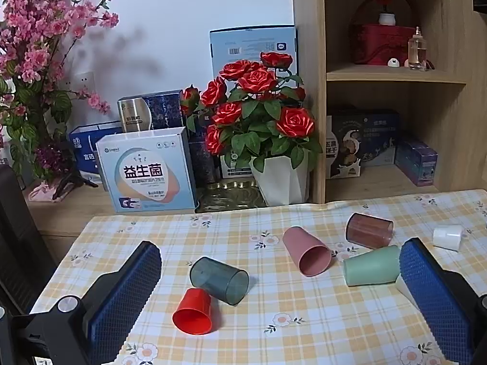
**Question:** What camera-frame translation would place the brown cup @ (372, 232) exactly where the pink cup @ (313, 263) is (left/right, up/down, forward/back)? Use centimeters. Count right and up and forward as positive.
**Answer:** (-12.8, -5.9, -1.1)

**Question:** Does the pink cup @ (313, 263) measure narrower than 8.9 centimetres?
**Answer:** Yes

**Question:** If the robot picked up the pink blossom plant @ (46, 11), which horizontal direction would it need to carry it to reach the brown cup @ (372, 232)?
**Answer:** right

